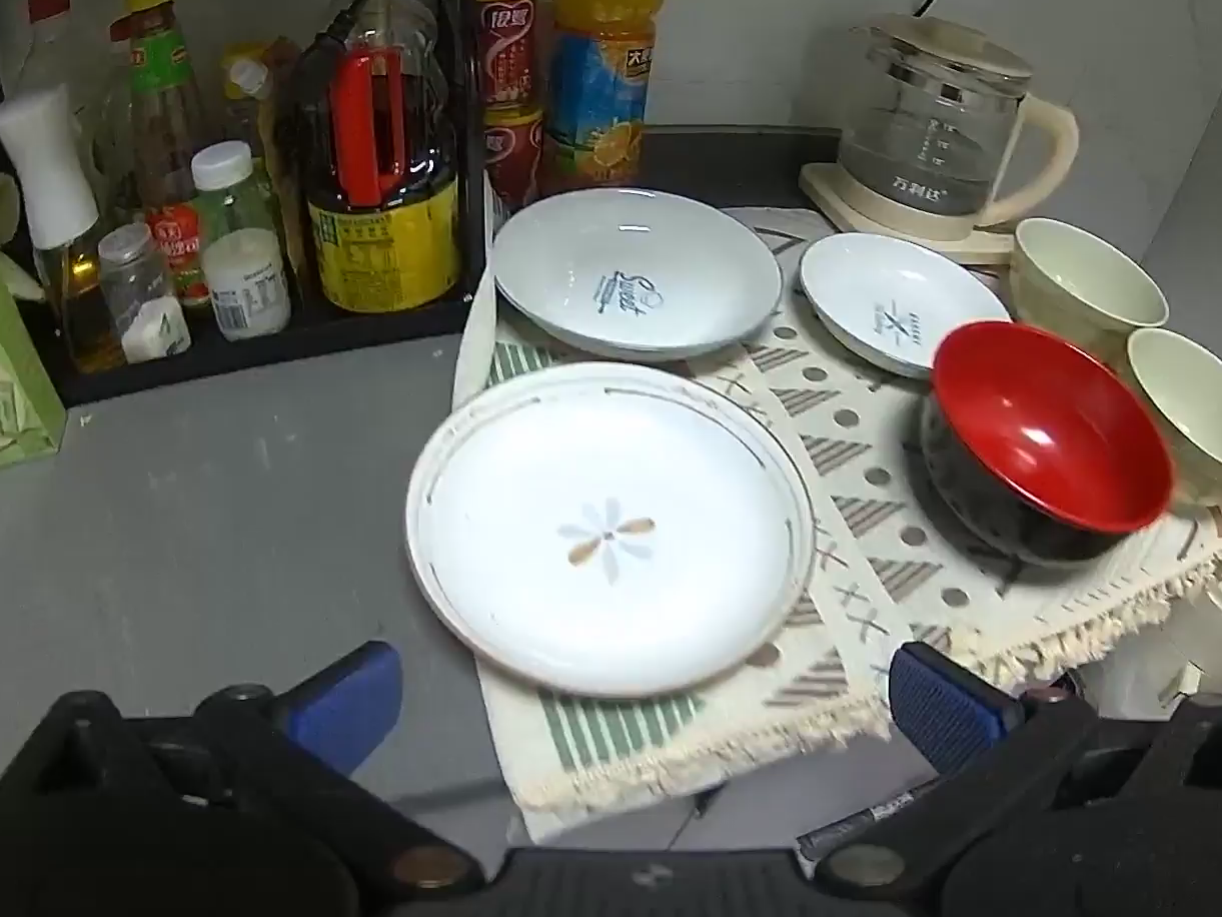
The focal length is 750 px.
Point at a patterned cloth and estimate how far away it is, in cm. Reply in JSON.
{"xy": [898, 573], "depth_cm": 38.5}
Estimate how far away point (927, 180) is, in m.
0.55
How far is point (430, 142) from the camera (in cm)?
39.8
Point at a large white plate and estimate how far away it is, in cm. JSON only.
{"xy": [608, 532], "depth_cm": 37.5}
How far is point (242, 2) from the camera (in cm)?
40.4
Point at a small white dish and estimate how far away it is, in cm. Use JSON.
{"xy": [887, 297], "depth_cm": 55.2}
